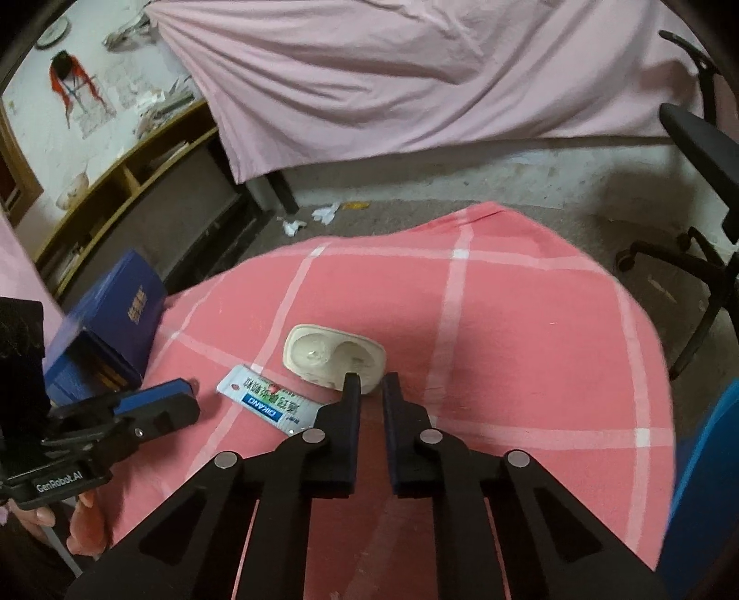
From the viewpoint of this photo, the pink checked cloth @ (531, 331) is 12cm away.
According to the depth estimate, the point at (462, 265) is 16cm from the camera.
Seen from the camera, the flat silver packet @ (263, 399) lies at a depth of 14cm.
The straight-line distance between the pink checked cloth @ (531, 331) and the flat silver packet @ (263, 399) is 14cm.
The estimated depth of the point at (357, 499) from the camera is 10cm.
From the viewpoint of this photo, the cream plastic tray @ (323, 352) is 14cm away.
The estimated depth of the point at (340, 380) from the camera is 13cm.
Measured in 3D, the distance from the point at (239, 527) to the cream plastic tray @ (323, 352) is 10cm.
